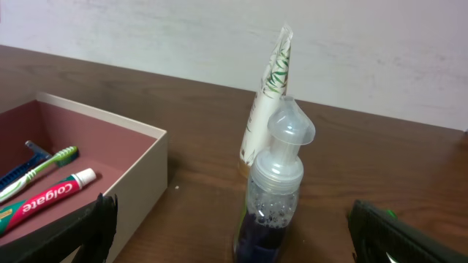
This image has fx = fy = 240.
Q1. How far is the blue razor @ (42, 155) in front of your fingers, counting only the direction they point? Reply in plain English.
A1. In the pointing direction, the distance still to close between the jaws and the blue razor @ (42, 155) is 0.19 m.

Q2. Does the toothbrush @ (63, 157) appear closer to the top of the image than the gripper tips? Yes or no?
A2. Yes.

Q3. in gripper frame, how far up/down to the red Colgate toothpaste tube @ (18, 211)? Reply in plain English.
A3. The gripper's vertical error to the red Colgate toothpaste tube @ (18, 211), expressed in its own frame, is 0.10 m down.

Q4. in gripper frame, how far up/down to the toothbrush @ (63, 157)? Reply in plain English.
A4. The up/down move of the end effector in its own frame that lines it up with the toothbrush @ (63, 157) is 0.09 m down.

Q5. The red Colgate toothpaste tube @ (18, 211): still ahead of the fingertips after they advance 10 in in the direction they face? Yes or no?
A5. no

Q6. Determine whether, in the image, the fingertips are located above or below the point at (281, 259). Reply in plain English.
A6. The fingertips appear above the point at (281, 259) in the image.

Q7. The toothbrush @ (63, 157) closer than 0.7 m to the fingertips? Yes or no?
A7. yes

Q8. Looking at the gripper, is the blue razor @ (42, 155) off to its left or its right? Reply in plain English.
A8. To line up with the blue razor @ (42, 155), the gripper must shift left.

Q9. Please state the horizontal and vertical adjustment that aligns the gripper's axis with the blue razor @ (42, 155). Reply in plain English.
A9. To line the gripper up with the blue razor @ (42, 155) in its own frame, it should move 0.25 m left and 0.09 m down.

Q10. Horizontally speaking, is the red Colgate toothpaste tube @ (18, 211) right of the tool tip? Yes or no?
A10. no

